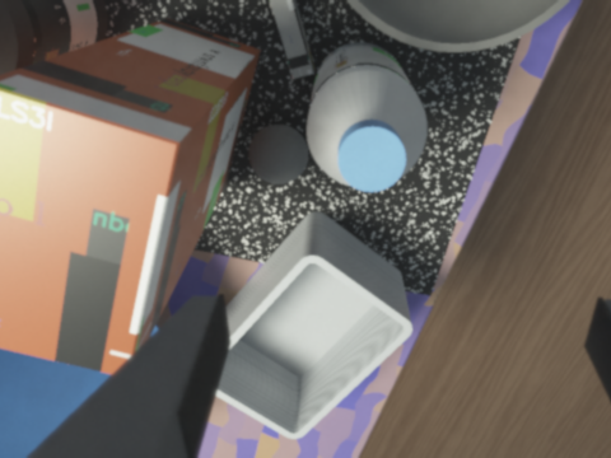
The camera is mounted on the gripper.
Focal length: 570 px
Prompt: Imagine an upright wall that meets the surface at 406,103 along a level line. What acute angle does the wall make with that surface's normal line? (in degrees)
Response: 59

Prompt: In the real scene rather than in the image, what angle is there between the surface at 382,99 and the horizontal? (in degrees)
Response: 59

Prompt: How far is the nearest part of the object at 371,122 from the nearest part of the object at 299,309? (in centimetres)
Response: 6

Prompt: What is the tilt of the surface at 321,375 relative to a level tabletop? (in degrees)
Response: 90

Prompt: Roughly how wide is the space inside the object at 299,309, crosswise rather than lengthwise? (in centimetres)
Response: 8

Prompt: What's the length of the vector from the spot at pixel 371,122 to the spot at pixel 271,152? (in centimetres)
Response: 13

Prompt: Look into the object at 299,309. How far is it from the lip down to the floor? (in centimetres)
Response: 6

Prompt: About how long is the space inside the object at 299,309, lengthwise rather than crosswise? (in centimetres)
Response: 12

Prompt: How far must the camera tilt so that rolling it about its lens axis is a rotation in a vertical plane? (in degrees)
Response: 65

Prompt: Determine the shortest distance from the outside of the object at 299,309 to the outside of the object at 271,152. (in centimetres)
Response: 4

